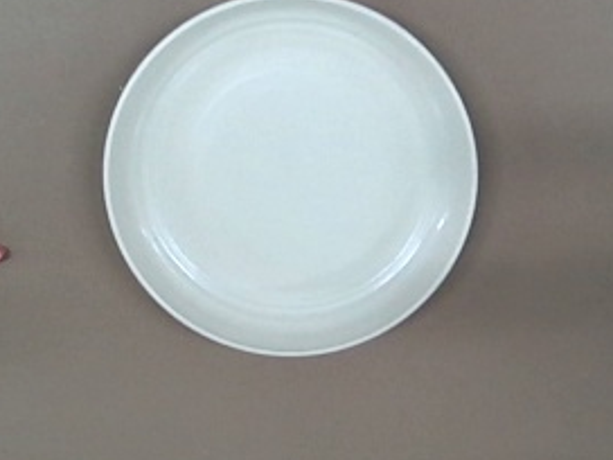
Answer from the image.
Input: Do you see a beige plate anywhere? (Y/N)
Output: Y
Input: Checking: how far is the point at (404, 174) from my camera right now?
Output: 48.0 centimeters
Input: Please tell me the depth of the point at (46, 165) as seen from the camera.
Output: 48.9 centimeters
